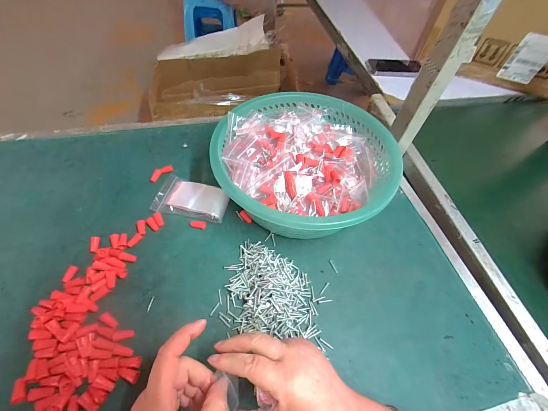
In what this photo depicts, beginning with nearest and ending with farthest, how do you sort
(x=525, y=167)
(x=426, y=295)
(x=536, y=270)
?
(x=426, y=295) → (x=536, y=270) → (x=525, y=167)

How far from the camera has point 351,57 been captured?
0.794 m

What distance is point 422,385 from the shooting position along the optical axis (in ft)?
1.003

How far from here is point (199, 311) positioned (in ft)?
1.123

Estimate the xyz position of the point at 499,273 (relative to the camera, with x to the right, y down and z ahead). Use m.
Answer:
(0.331, 0.100, 0.387)

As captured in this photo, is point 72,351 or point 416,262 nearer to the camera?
point 72,351

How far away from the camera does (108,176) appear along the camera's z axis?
46.7cm

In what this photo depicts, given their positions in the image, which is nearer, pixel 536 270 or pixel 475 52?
pixel 536 270

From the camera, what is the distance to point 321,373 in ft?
0.778

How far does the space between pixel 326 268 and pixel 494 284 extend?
0.245 metres

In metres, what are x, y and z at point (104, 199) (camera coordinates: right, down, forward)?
(-0.282, -0.010, 0.439)

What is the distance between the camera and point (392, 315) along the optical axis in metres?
0.348

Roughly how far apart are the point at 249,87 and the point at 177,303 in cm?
136.9

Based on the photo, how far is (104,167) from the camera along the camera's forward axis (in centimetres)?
47.9

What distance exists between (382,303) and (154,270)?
31.9 centimetres

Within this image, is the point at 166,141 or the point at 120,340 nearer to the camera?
the point at 120,340

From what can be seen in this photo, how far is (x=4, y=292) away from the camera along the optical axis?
34.5 cm

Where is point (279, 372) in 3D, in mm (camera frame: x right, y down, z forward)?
(5, 141, 222)

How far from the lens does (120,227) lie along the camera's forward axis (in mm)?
407

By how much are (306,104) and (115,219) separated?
37.6 cm

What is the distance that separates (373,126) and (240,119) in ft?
0.711

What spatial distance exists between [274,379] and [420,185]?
1.454 ft

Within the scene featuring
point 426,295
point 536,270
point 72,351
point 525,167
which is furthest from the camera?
point 525,167
